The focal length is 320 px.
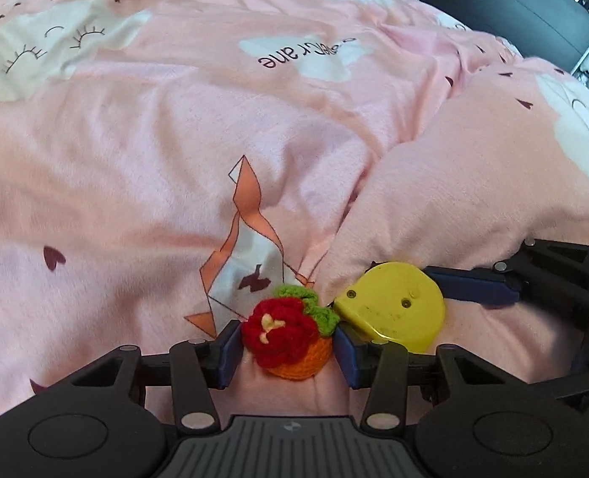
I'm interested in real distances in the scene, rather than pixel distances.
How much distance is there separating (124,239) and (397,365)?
4.61 inches

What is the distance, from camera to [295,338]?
0.119 m

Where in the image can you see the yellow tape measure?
(394, 304)

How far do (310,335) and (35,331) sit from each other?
110 millimetres

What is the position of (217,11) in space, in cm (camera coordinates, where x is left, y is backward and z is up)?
(8.6, -28.6, 26.3)

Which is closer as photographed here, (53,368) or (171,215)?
(53,368)

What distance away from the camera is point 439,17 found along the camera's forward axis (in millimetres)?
533

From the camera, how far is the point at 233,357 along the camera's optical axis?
0.110 meters

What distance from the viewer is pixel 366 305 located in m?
0.132

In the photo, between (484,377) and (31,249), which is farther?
(31,249)

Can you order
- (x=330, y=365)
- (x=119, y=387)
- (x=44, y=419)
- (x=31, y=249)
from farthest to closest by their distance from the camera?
(x=330, y=365) → (x=31, y=249) → (x=119, y=387) → (x=44, y=419)

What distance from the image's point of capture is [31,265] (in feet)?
0.297

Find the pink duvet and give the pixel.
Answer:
[121, 175]

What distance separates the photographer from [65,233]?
10.9 centimetres

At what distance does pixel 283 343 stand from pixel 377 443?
7.0 cm

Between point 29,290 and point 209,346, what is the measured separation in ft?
0.247

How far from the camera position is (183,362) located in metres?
0.084

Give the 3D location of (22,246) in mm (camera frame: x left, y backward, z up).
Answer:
(108, -91, -1)

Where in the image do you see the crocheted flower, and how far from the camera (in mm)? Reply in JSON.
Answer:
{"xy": [286, 338], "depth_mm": 118}

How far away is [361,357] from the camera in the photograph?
10.1cm
